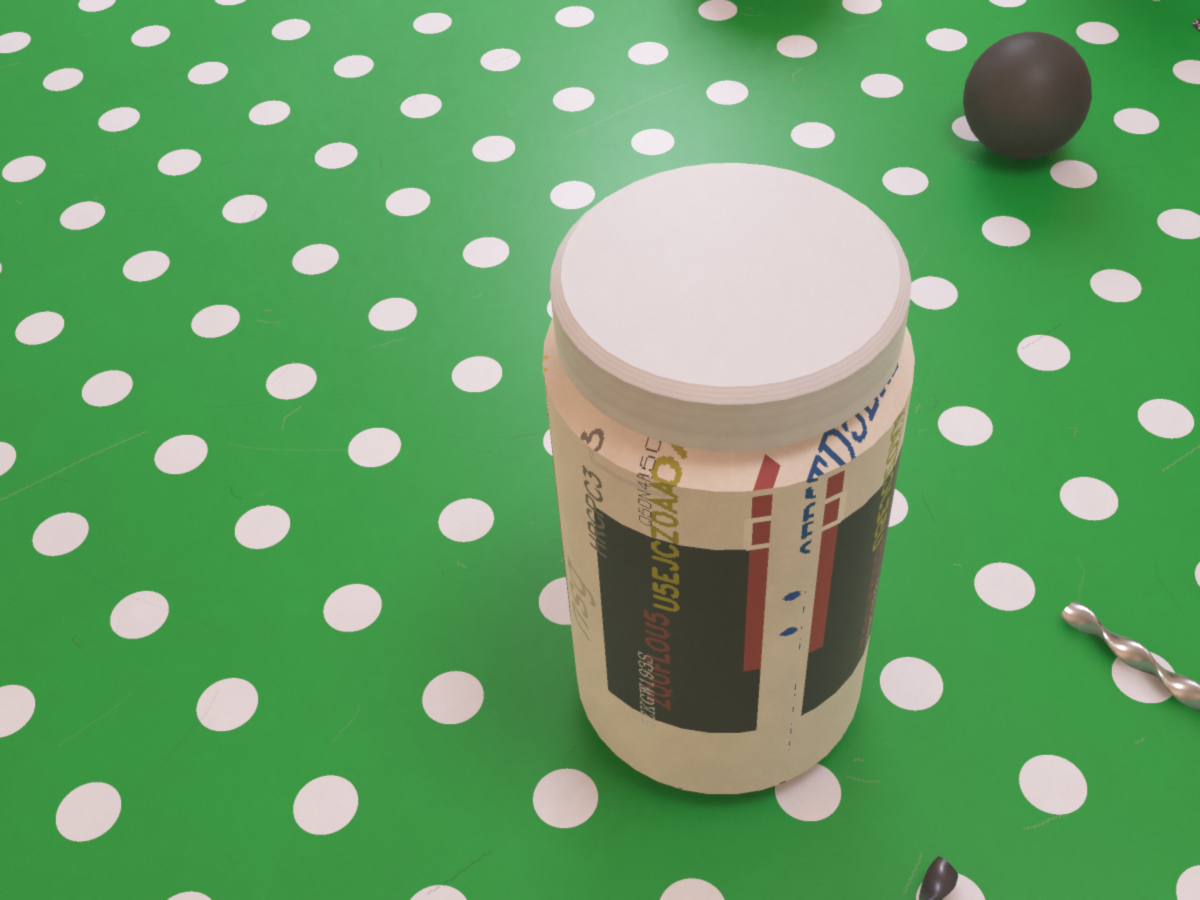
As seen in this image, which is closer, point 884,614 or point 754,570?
point 754,570

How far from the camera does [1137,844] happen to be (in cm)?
30.2

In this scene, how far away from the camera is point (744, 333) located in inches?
8.93

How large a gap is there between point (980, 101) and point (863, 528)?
0.237 metres

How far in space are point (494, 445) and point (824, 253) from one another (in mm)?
167

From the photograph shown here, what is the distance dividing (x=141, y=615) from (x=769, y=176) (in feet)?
0.658

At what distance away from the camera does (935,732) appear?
32.2 cm

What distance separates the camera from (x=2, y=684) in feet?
1.126

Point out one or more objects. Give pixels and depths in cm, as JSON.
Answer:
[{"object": "ball", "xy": [1027, 95], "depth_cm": 43.3}]

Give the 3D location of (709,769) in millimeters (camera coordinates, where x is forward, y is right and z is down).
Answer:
(300, 23, 68)

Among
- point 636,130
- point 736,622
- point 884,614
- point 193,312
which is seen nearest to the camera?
point 736,622

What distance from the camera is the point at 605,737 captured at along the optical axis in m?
0.315

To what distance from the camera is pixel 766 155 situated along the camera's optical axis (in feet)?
1.542

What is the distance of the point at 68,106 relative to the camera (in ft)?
1.671

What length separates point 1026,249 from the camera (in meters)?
0.432

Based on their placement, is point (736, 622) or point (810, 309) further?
point (736, 622)

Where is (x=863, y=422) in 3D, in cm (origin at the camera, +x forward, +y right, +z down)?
(23.6, 4.4, -0.5)

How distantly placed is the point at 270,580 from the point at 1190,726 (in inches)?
8.88
